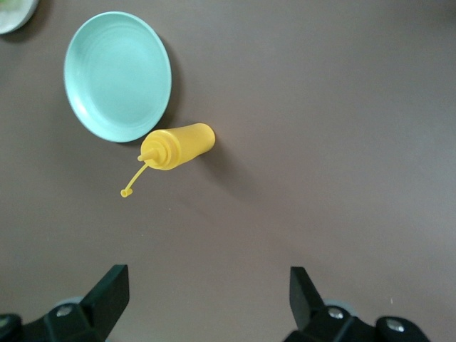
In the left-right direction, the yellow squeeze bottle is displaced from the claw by 5.6 cm left.
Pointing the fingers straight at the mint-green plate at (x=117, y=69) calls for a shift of 17.3 cm left and 19.6 cm up.
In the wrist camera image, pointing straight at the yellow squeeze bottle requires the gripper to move up.
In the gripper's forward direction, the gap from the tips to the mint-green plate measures 31.9 cm.
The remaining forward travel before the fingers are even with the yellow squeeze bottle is 14.4 cm.
